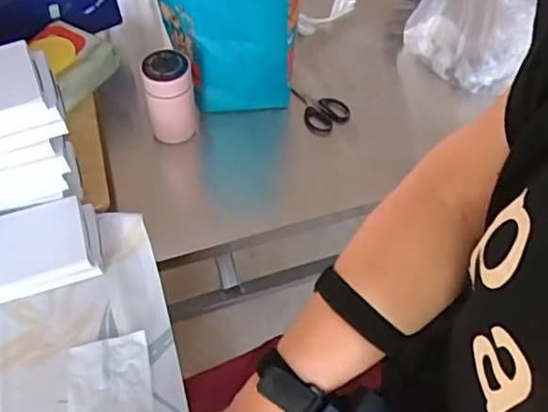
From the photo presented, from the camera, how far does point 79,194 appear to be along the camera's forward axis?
67.9 centimetres

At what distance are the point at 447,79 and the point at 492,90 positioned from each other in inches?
2.84

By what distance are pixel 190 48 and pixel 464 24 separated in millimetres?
427

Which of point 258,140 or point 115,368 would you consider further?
point 258,140

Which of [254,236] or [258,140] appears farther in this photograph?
[258,140]

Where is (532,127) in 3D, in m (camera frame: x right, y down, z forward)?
(0.134, -0.041, 0.286)

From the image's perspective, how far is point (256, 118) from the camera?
0.838 metres

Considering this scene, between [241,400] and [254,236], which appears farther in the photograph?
[254,236]

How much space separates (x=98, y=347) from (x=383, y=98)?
0.542m

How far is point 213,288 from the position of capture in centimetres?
92.6

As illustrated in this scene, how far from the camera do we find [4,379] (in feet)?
1.872

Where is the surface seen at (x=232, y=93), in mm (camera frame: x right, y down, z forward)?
(-61, -165, 803)

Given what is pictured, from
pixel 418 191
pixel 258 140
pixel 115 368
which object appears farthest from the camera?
pixel 258 140

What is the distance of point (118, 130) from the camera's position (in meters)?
0.788

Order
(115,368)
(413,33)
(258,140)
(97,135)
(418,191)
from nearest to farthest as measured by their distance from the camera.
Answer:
(418,191), (115,368), (97,135), (258,140), (413,33)

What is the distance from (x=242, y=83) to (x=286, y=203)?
18.9cm

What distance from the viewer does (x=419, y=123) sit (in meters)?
0.835

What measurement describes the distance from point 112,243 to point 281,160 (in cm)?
26.6

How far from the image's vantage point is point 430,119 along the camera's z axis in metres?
0.844

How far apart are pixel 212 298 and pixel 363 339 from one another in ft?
1.804

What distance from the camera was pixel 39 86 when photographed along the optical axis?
1.784 ft

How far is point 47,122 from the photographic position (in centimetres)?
55.5

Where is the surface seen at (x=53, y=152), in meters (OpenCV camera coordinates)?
(-0.230, -0.057, 0.584)
